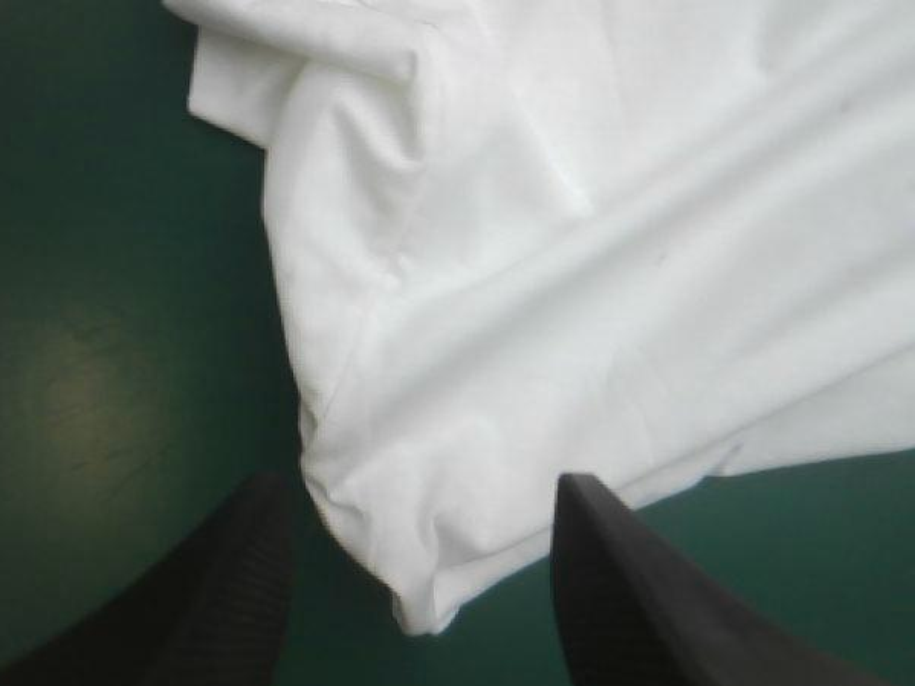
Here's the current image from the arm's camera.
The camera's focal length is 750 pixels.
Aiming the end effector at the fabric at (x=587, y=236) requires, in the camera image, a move up.
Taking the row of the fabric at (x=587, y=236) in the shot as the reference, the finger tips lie below it.
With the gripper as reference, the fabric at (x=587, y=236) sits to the right.
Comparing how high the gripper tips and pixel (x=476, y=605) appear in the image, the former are higher.
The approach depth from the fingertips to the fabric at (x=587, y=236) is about 14.9 cm.
